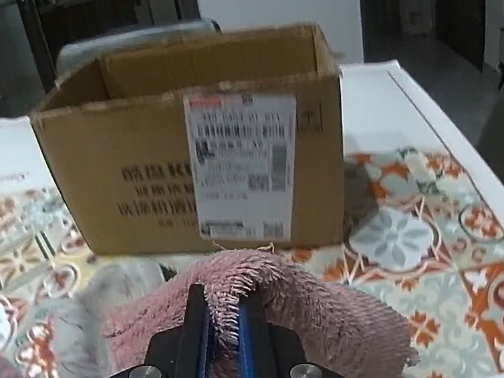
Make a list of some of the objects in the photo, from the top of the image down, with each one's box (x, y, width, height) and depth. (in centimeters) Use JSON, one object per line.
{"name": "grey chair", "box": [56, 19, 163, 58], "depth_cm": 79.4}
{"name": "cardboard box", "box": [31, 25, 313, 229], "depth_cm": 28.5}

